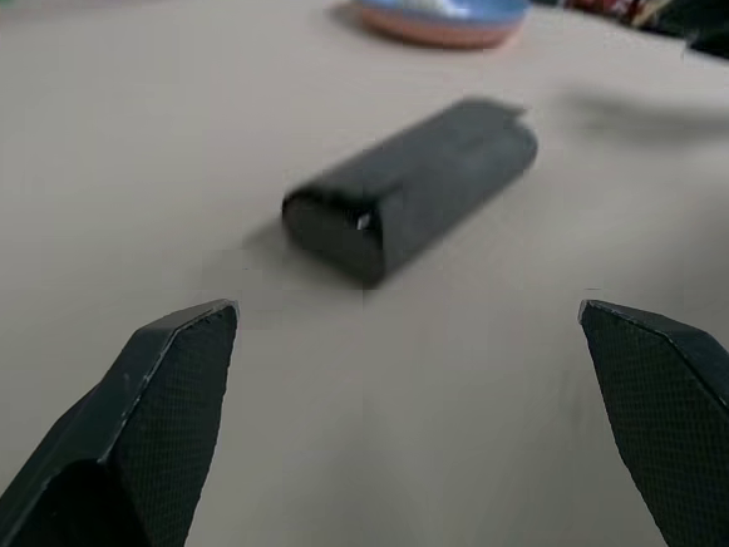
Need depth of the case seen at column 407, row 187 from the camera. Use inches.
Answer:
approximately 8.4 inches
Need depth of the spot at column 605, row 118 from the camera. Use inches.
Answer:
approximately 15.4 inches
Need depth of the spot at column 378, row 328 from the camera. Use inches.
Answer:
approximately 7.8 inches
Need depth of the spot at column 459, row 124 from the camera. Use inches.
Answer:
approximately 10.9 inches
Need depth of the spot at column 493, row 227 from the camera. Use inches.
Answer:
approximately 10.4 inches
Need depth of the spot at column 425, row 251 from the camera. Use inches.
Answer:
approximately 9.5 inches
